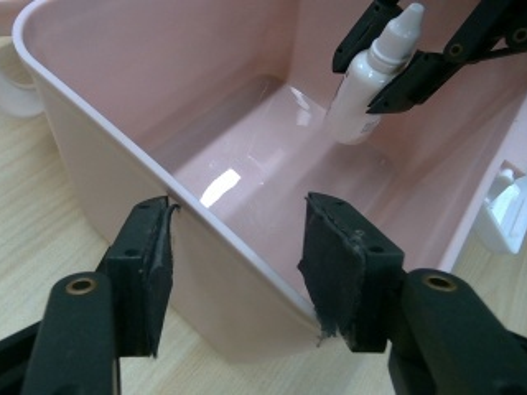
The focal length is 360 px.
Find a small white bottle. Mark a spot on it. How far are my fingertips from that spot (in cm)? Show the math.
Where the fingertips would meet: pixel (241, 221), depth ≈ 11.4 cm
Small white bottle: pixel (376, 65), depth ≈ 18.5 cm
Forward = object depth − fingertip depth = 18.5 − 11.4 = 7.1 cm
Right of the fingertips ≈ 7.6 cm
Down from the fingertips ≈ -7.6 cm
Distance = √(forward² + right² + down²) = √(7.1² + 7.6² + (-7.6)²) = 12.9 cm
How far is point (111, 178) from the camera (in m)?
0.132
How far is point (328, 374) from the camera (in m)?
0.200
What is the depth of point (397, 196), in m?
0.252
